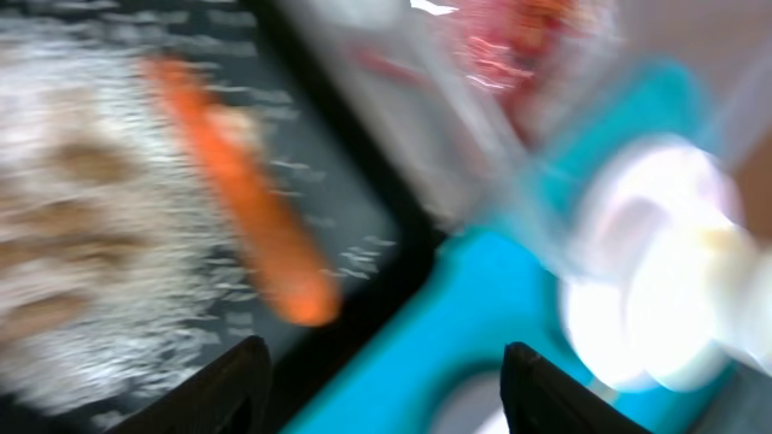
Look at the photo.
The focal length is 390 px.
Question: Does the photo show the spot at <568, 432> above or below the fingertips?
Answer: Below.

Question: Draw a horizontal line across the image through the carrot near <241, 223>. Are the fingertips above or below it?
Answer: Below.

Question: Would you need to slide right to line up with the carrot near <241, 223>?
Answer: No.

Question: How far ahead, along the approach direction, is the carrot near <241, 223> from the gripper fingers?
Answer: 9cm.

